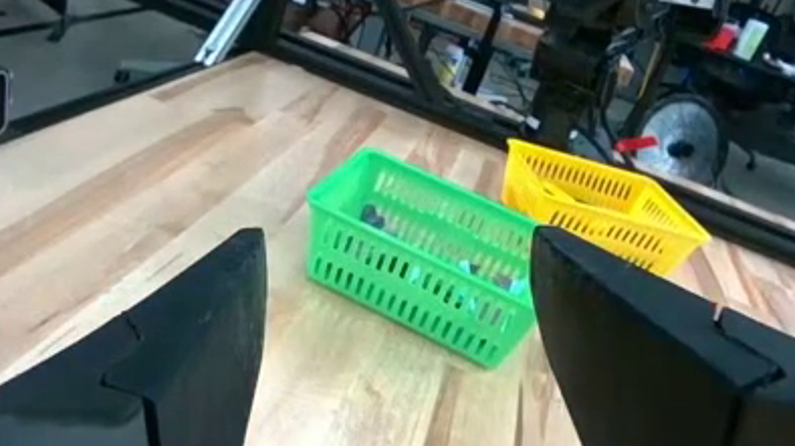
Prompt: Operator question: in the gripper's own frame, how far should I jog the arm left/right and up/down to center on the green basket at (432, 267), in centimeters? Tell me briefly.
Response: Shift 3.3 centimeters to the right and 12.9 centimeters down.

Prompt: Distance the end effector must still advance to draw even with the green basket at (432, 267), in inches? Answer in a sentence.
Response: The remaining forward travel before the fingers are even with the green basket at (432, 267) is 8.8 inches.

